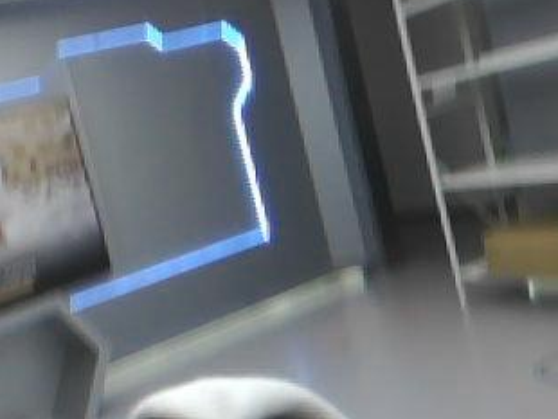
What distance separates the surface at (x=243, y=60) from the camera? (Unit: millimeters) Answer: 5455 millimeters
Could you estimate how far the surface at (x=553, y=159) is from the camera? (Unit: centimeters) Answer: 463.6 centimeters
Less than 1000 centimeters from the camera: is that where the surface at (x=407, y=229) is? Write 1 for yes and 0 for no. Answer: 1
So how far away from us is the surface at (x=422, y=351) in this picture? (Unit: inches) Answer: 161.2 inches
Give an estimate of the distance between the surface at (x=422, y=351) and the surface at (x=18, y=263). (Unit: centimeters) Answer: 201.9 centimeters
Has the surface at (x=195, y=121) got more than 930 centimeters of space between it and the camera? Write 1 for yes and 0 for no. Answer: 0
